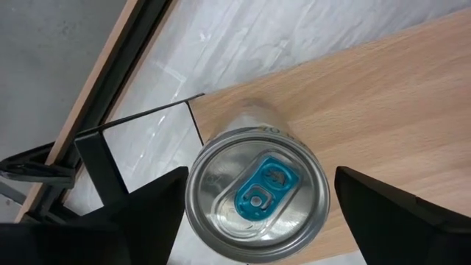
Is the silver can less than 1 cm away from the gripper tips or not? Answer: nope
